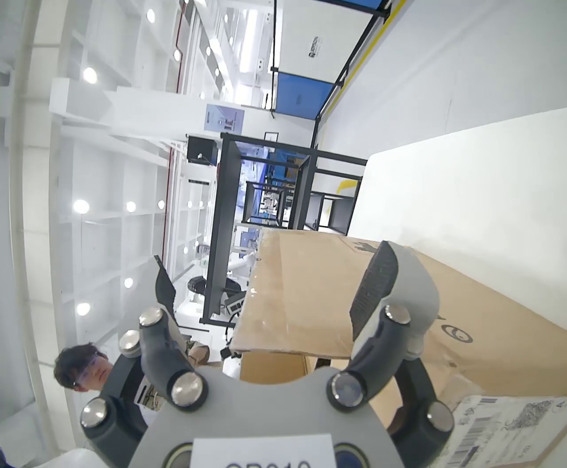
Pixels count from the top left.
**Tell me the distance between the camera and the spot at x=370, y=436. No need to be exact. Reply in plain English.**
Maybe 52 mm.

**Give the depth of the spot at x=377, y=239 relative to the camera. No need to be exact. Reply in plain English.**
About 518 mm from the camera.

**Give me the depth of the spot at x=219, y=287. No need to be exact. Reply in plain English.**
It's about 1016 mm away.

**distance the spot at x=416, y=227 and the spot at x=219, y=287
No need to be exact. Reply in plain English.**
865 mm

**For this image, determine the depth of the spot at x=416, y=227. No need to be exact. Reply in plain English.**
It's about 387 mm away.

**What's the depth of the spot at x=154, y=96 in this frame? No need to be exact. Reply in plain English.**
Depth: 3610 mm.

